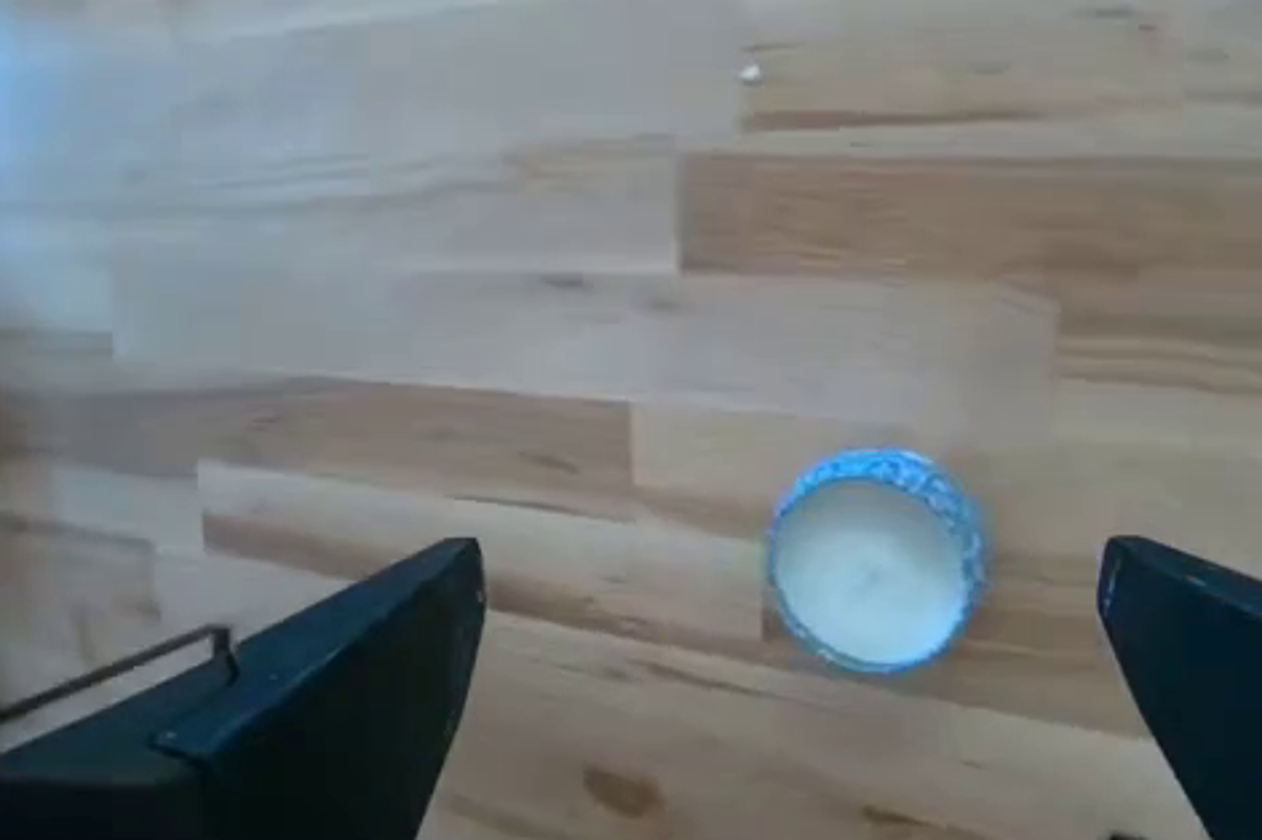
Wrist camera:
Does the small blue-and-white candle cup at <875, 563> measure wider than 8.2 cm across?
No
How far from the camera would you say the small blue-and-white candle cup at <875, 563> is, in centimeters? Just the number.
24.9
